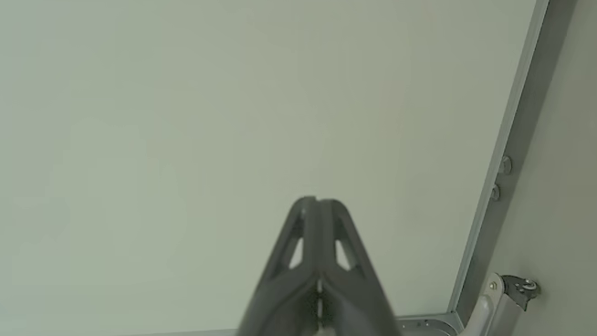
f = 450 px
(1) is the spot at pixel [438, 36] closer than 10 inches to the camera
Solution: No
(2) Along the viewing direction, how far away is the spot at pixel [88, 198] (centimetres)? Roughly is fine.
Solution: 76 centimetres
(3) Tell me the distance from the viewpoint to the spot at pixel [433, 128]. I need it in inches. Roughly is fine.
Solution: 31 inches
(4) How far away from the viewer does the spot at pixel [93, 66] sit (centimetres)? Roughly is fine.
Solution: 66 centimetres
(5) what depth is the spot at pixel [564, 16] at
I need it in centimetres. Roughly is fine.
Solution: 76 centimetres
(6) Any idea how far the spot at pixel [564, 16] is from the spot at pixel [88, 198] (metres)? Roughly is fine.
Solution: 0.86 metres
